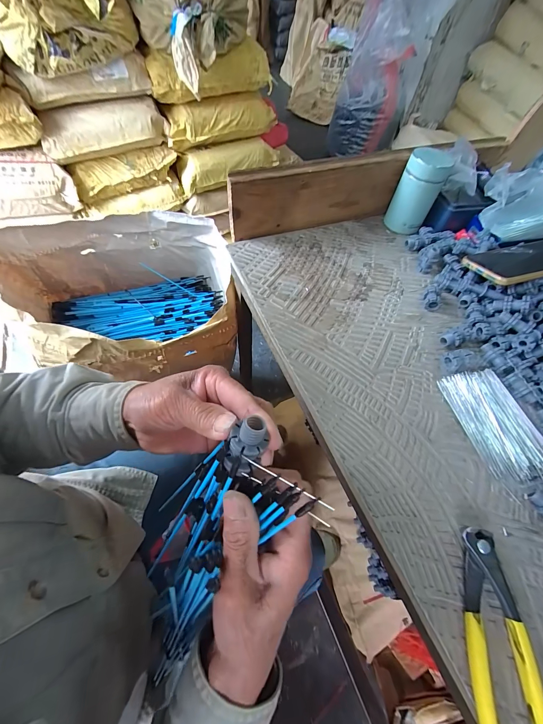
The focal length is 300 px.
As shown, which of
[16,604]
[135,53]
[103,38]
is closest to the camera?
[16,604]

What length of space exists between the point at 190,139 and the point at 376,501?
131.8 centimetres

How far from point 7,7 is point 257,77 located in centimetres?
69.5

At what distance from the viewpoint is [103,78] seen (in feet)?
2.959

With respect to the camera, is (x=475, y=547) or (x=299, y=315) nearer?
(x=475, y=547)

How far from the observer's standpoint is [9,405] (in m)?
0.253

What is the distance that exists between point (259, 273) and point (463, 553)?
397 millimetres

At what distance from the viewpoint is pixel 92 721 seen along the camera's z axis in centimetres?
23.9

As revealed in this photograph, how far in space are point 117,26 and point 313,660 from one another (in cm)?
175.0

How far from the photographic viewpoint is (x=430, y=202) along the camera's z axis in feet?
1.575

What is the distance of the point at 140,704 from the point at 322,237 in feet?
2.072

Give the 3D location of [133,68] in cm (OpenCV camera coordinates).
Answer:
(-42.7, -90.8, 91.7)

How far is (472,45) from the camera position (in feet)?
5.403

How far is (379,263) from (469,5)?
2123 millimetres

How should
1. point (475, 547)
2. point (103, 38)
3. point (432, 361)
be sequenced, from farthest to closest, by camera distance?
point (103, 38), point (432, 361), point (475, 547)

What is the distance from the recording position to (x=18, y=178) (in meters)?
0.971

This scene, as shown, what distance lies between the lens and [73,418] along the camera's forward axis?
0.806 feet

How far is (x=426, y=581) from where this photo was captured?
0.253 meters

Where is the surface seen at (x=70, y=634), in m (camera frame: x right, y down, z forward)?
(-0.131, 0.177, 0.193)

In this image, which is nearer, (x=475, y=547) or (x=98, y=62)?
(x=475, y=547)

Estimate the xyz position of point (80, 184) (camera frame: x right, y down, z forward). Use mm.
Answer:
(-682, -633, 1060)

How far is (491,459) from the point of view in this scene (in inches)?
12.42

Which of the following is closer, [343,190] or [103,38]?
[343,190]
